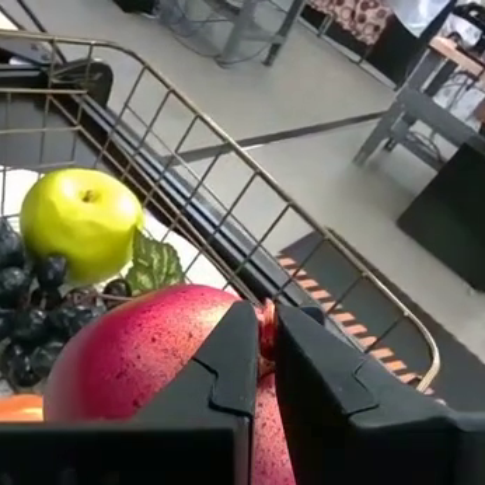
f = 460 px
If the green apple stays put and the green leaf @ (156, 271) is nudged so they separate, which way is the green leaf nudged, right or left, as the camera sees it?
right

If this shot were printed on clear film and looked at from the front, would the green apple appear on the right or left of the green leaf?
left

